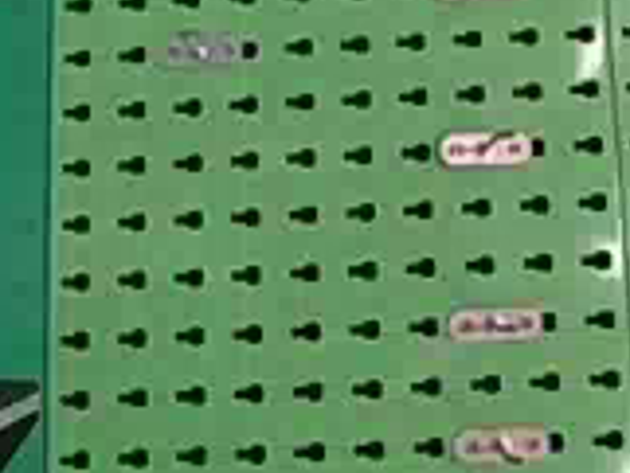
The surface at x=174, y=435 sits 74.5 cm from the camera.
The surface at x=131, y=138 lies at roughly 77.2 cm from the camera.
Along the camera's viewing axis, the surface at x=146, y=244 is 76.1 cm out.
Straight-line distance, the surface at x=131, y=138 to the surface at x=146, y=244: 9.6 cm.
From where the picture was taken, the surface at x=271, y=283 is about 74.5 cm away.
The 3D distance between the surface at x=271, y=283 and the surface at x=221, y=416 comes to 12.0 cm.
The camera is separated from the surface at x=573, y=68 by 72.7 cm.
